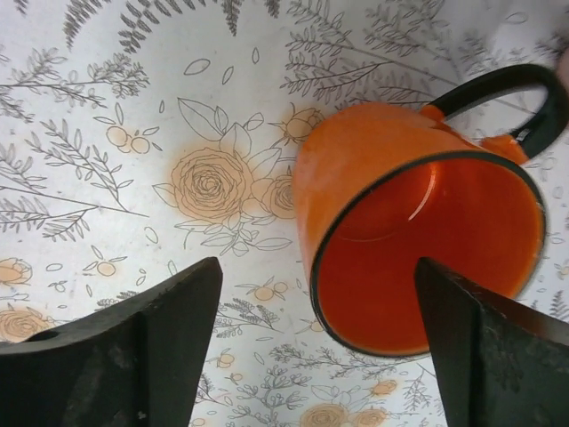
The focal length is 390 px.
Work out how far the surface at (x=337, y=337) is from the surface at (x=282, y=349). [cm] Looks like 13.2cm.
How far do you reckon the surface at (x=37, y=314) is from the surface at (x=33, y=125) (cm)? Just about 11.2cm.
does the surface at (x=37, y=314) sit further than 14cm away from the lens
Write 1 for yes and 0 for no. 1
